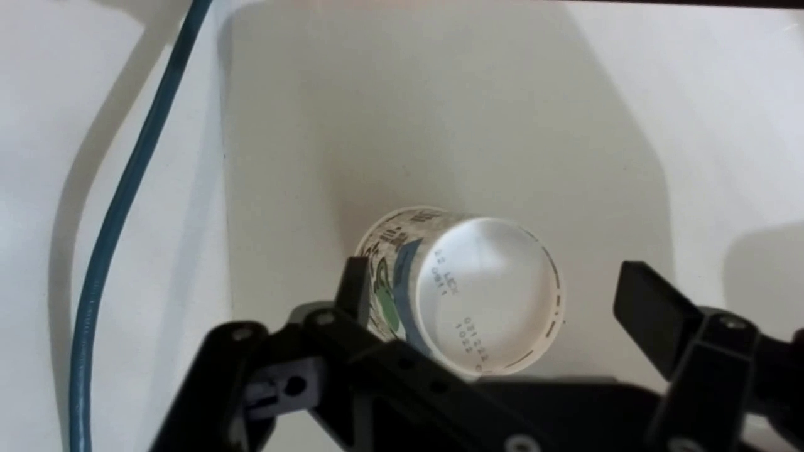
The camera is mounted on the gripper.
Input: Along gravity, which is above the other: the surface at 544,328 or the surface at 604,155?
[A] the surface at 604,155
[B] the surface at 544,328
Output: B
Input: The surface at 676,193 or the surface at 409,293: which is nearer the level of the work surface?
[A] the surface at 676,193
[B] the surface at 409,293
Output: A
